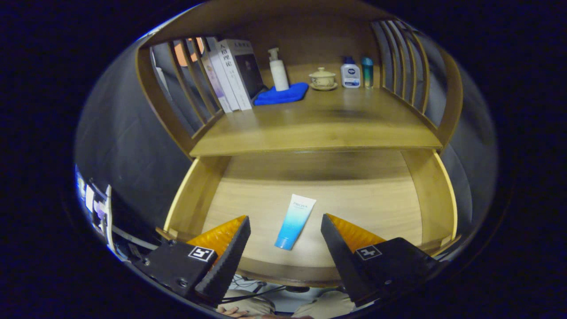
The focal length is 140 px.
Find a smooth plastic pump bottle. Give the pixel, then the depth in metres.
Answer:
(278,71), 0.351 metres

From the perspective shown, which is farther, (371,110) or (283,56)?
(283,56)

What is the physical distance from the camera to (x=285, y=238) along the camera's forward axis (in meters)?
0.201

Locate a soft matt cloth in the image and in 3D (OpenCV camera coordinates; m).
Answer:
(281, 94), at (-0.015, -0.209, 0.348)

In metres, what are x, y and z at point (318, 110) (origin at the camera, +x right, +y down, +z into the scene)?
(0.067, -0.127, 0.283)

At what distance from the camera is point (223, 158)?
0.363 meters

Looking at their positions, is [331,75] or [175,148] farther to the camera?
[175,148]

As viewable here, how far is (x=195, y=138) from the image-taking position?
11.14 inches

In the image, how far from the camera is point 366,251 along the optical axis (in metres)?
0.061

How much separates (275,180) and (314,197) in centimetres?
10.0

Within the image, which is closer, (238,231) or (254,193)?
(238,231)

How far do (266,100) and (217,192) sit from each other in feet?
1.016

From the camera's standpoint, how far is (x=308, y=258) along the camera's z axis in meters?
0.189

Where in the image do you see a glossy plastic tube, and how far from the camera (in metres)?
[294,221], 0.231 metres

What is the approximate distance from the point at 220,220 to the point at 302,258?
0.647 feet

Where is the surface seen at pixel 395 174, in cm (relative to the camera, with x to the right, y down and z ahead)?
(24.6, 3.4, 25.4)

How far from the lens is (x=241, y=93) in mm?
323

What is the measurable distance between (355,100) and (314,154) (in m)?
0.192

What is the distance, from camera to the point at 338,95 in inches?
13.10

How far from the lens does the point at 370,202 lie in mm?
232

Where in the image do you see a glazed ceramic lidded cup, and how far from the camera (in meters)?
(322,79), 0.332 meters

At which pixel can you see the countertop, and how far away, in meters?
(319, 128), 0.231 meters
